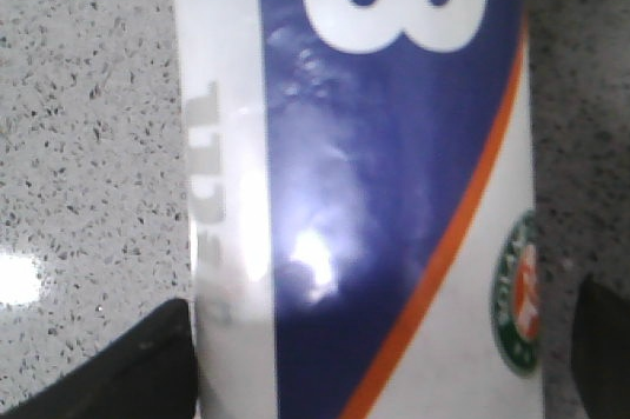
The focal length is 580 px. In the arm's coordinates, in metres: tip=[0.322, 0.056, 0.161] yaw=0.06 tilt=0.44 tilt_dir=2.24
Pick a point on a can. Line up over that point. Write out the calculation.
Can: at (355, 78)
Going straight down, the gripper lands at: (385, 333)
Error right in the image ~ 0.006 m (measured parallel to the ground, though from here the point appears left of the landing spot)
Error up in the image ~ 0.047 m
Image right, in the arm's axes = (cos(yaw), sin(yaw)) = (cos(0.06), sin(0.06)) = (0.998, 0.060)
Image up, in the arm's axes = (-sin(yaw), cos(yaw)) = (-0.060, 0.998)
Move = error right * image right + error up * image up = 0.006 * (0.998, 0.060) + 0.047 * (-0.060, 0.998) = (0.003, 0.047) m
New position = tip + move = (0.322, 0.056) + (0.003, 0.047) = (0.325, 0.103) m
Length of the move = sqrt(0.003**2 + 0.047**2) = 0.047 m
Lined up already (within 0.02 m)? 0.047 >= 0.02, so no
